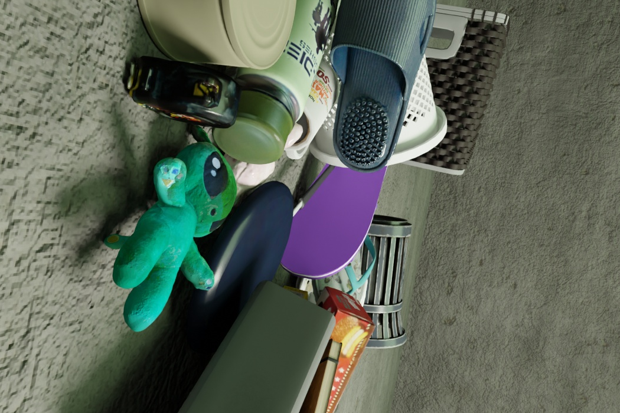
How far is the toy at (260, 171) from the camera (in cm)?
55.1
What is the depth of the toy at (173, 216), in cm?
43.1
